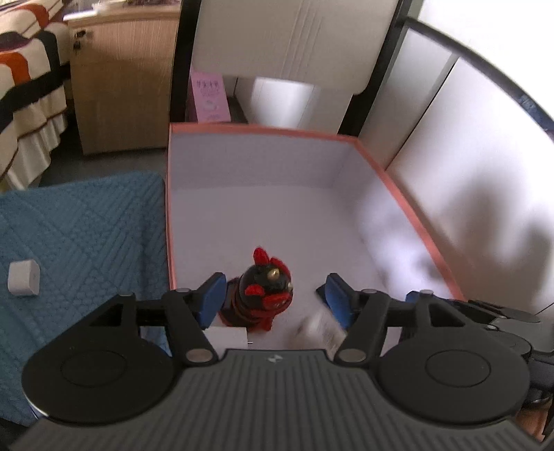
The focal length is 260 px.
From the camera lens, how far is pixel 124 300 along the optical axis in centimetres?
8.1

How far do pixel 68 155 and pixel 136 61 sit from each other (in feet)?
1.648

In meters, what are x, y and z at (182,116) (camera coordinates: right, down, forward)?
(-0.124, -0.126, 0.299)

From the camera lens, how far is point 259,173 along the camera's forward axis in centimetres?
39.4

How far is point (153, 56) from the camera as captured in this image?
627mm

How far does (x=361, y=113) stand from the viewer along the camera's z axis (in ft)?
1.333

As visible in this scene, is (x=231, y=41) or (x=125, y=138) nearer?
(x=231, y=41)

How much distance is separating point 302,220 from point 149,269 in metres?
0.233

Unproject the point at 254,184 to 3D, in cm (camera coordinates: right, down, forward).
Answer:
(-3.9, -4.9, 40.7)

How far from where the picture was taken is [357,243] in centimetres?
39.5

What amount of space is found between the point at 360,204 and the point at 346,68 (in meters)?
0.211

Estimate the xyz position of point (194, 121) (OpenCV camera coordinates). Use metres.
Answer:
(-0.358, -0.395, 1.002)

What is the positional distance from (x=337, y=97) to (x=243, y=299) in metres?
0.434

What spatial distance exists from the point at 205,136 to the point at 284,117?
52.8 cm

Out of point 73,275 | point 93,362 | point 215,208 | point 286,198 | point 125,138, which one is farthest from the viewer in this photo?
point 125,138

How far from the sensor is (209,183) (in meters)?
0.374

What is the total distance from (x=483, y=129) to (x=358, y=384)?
0.347 m

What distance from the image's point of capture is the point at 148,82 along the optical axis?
0.693 m

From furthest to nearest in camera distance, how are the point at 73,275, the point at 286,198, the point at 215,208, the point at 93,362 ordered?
the point at 286,198, the point at 215,208, the point at 73,275, the point at 93,362

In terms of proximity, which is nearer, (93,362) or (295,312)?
(93,362)

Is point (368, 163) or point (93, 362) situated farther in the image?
point (368, 163)

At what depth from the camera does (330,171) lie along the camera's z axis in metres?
0.432

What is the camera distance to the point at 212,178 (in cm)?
36.7
